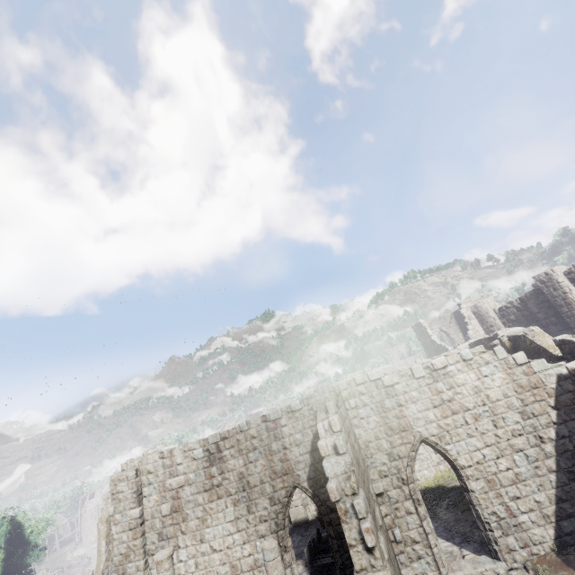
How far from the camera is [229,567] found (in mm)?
11016

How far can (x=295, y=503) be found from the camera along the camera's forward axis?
18.7 m

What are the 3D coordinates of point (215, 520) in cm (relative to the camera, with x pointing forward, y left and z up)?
(1164, 293, -944)

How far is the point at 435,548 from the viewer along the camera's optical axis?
9.78 meters

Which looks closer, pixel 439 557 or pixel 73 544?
pixel 439 557

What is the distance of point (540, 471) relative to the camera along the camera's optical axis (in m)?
9.84

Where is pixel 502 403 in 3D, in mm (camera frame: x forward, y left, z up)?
(10633, -7958, -4303)

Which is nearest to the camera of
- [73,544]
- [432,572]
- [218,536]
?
[432,572]

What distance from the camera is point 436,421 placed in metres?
10.9

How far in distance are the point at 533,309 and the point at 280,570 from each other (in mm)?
20781

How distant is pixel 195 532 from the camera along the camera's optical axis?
1165cm

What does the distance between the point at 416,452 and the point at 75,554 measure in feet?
273

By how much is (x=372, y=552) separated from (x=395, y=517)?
5.26 meters

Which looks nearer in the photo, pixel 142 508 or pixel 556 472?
pixel 556 472

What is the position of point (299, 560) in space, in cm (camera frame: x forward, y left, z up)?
(1439, -61, -1365)

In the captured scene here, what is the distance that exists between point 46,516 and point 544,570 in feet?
130

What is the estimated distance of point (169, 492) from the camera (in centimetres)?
1236

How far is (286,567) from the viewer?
1055cm

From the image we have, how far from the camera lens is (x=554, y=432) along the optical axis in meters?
10.1

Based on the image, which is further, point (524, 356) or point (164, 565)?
point (524, 356)

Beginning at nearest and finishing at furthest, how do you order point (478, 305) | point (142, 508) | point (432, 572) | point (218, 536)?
point (432, 572) → point (218, 536) → point (142, 508) → point (478, 305)

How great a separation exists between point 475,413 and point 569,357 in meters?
4.38

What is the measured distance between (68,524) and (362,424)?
102 metres
